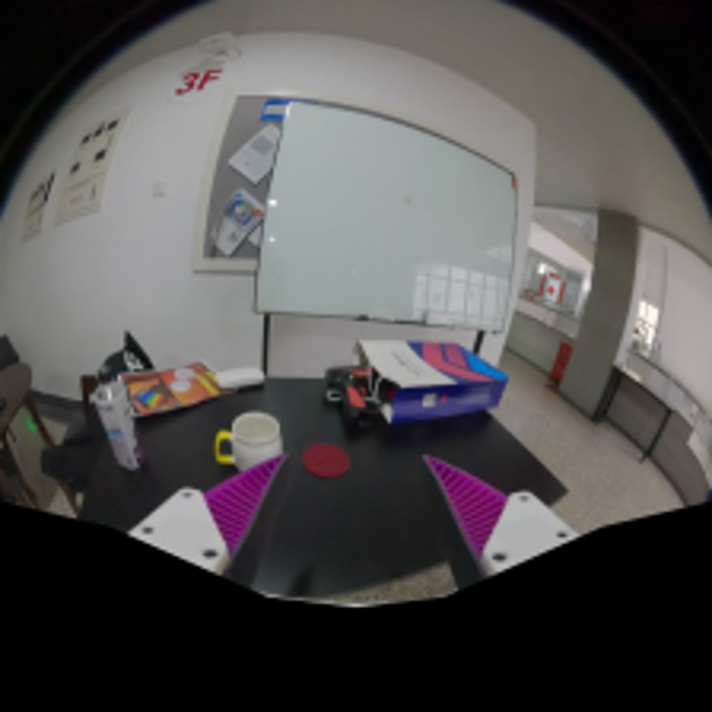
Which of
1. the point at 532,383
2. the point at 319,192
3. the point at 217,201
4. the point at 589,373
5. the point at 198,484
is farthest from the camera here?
the point at 532,383

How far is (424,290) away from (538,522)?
3.701ft

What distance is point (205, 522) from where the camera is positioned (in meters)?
0.074

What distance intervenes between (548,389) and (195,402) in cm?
385.4

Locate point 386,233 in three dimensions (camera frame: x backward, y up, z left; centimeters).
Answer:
(-100.9, 47.3, -11.6)

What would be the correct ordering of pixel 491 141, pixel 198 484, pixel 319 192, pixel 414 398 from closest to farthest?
pixel 198 484, pixel 414 398, pixel 319 192, pixel 491 141

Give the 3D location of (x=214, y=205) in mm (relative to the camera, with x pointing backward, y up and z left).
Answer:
(-1080, 733, 693)

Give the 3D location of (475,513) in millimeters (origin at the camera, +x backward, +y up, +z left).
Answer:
(-95, -67, -50)

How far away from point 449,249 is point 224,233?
3.495 ft

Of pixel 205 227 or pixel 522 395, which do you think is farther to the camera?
pixel 522 395

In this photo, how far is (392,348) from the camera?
2.842 feet

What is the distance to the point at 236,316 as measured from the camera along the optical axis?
135.8 centimetres

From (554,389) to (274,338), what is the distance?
11.874ft

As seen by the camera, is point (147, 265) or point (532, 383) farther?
point (532, 383)

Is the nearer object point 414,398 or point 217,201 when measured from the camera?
point 414,398

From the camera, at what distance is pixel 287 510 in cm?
37.8

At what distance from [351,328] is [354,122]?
108.0cm

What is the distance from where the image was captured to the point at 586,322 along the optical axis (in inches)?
102.65

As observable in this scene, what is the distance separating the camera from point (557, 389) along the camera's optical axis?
3.090 meters

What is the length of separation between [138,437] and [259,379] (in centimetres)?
35.7

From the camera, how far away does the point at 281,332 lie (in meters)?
1.447

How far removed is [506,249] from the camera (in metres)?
1.200

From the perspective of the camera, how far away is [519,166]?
1387mm
